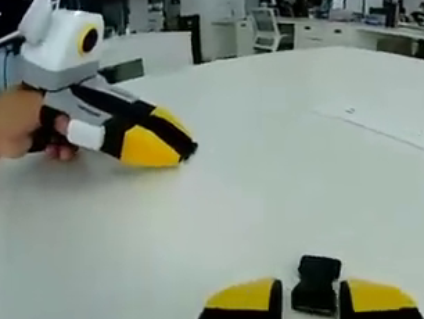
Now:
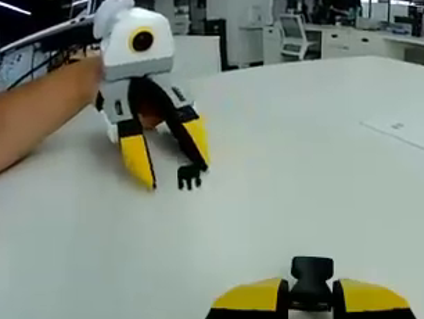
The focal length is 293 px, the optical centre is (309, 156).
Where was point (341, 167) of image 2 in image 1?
[299, 156]
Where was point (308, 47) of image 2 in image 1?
[281, 40]
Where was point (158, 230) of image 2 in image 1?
[120, 225]
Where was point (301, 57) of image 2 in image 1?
[274, 50]
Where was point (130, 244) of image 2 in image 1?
[94, 239]
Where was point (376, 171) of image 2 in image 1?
[333, 159]
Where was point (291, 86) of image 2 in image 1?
[257, 79]
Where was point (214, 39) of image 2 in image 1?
[185, 34]
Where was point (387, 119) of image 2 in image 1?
[350, 109]
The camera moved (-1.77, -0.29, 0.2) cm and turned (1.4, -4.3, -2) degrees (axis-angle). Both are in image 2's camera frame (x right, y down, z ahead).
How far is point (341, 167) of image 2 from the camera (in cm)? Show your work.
Match in image 1: (299, 156)
Lens distortion: small
With the camera's turn undone = (299, 156) rotated by (-1.4, 4.3, 2) degrees = (321, 163)
Shift in x = 321 - 341 = -20 px
Pixels from centre = 321 - 309 = 12 px
Depth = (focal length * move right - pixels from centre * move ahead) / shift = (293 * (-1.77) - 12 * 0.2) / (-20) = (-518.61 - 2.4) / (-20) = -521.01 / (-20) = 26.1 cm
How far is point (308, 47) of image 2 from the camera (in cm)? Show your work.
Match in image 1: (281, 40)
Lens distortion: too large to triangulate
Estimated depth ~ 321.7 cm
